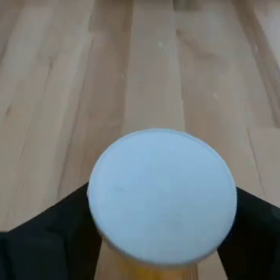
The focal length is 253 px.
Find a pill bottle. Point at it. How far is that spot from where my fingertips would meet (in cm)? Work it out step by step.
Where the fingertips would meet: at (157, 186), depth ≈ 11.0 cm
Pill bottle: at (160, 197), depth ≈ 7.4 cm
Forward = object depth - fingertip depth = 7.4 - 11.0 = -3.6 cm
Right of the fingertips ≈ -0.2 cm
Down from the fingertips ≈ -0.3 cm
Distance = √(forward² + right² + down²) = √((-3.6)² + (-0.2)² + (-0.3)²) = 3.6 cm
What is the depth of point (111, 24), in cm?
25.5
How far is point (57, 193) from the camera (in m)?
0.150
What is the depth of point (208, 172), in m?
0.078
